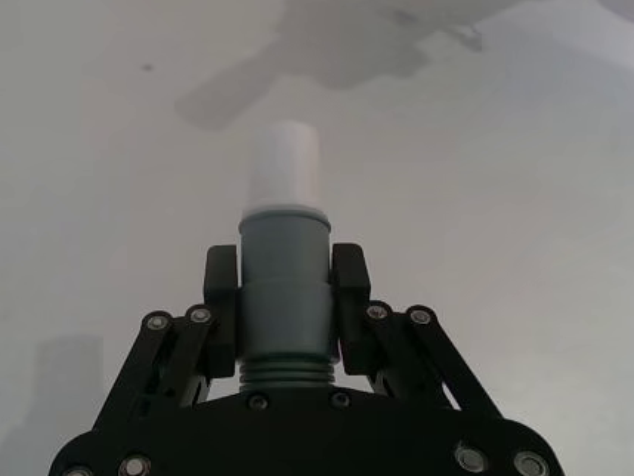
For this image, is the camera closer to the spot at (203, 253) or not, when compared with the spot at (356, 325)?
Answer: no
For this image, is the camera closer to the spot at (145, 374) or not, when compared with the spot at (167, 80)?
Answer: yes
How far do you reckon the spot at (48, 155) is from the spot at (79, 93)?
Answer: 2.0 inches
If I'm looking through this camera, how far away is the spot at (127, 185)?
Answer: 11.8 inches
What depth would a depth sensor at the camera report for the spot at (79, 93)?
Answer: 13.0 inches
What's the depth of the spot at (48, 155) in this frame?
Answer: 11.9 inches
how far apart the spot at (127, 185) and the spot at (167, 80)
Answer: 3.3 inches
